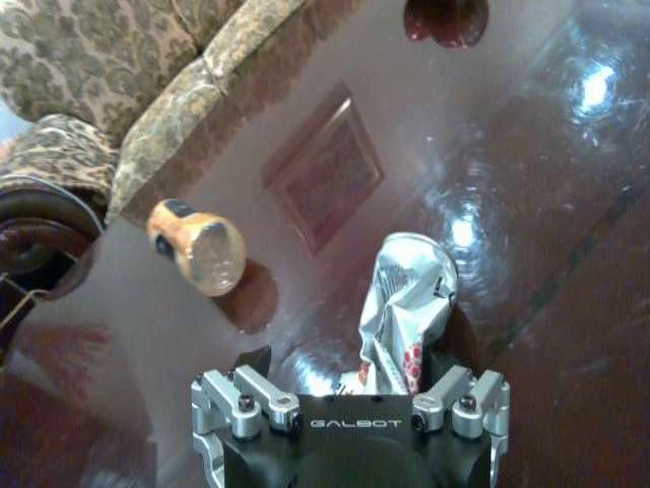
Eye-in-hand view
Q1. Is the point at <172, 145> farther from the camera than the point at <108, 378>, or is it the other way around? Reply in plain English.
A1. From the camera's viewpoint, the farther of the point at <172, 145> and the point at <108, 378> is the point at <172, 145>.

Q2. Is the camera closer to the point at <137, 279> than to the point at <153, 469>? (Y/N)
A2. N

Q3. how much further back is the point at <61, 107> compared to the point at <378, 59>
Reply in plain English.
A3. The distance from the camera to the point at <61, 107> exceeds that to the point at <378, 59> by 96.4 cm.

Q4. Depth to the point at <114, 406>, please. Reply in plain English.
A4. From the look of it, the point at <114, 406> is 40.0 cm from the camera.

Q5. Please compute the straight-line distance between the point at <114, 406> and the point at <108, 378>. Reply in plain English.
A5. Measured point to point, the point at <114, 406> and the point at <108, 378> are 5.2 cm apart.

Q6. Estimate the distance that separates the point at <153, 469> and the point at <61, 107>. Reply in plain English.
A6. In the real scene, the point at <153, 469> and the point at <61, 107> are separated by 163.0 cm, point to point.

